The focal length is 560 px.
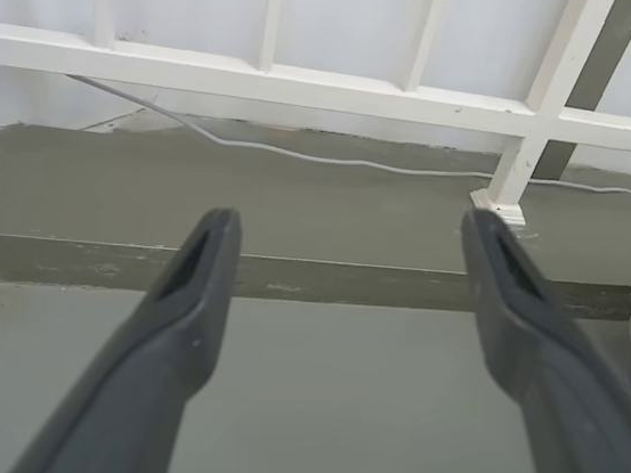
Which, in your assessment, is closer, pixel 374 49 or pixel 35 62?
pixel 35 62

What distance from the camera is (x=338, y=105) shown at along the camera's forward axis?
0.70 metres

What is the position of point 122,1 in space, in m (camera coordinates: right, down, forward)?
(-0.291, -0.354, 0.821)

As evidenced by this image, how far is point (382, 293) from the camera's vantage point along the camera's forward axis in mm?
744

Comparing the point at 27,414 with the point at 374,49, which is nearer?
the point at 27,414

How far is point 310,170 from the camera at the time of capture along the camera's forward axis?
85.1cm

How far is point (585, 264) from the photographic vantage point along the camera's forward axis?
2.631ft

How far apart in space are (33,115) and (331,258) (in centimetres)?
49.3

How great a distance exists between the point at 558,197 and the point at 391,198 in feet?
1.01

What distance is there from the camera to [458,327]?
2.483 ft

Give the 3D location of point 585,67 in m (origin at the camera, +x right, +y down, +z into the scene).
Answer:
(0.450, -0.281, 0.898)

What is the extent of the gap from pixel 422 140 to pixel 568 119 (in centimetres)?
28.2

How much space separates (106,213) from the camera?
0.70 metres

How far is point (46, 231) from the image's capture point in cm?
65.3

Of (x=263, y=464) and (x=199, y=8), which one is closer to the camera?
(x=263, y=464)

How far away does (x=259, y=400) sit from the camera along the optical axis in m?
0.62

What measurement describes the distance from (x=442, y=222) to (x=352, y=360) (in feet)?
0.83

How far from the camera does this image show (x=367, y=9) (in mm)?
879

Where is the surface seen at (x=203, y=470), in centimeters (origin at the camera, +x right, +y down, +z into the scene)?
(-10.8, 22.5, 55.6)

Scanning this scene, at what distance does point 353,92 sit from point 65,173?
393 millimetres

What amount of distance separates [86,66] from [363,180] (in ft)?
1.37
